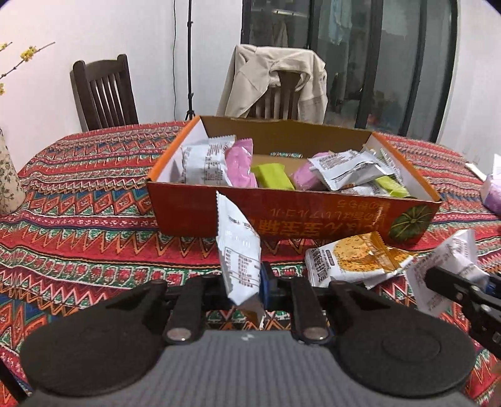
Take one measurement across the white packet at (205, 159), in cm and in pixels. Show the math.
Real size ≈ 4.3 cm
Endpoints: (182, 158), (225, 160)
Apparent size = √((225 − 182)² + (160 − 158)²) = 43 px
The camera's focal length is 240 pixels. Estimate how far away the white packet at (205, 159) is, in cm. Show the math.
Distance = focal length × real size / apparent size = 240 × 4.3 / 43 = 24.0 cm
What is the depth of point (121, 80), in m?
0.825
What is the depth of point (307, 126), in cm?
38.6
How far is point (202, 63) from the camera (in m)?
1.454
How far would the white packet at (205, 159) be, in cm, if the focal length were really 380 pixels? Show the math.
Distance = focal length × real size / apparent size = 380 × 4.3 / 43 = 38.0 cm
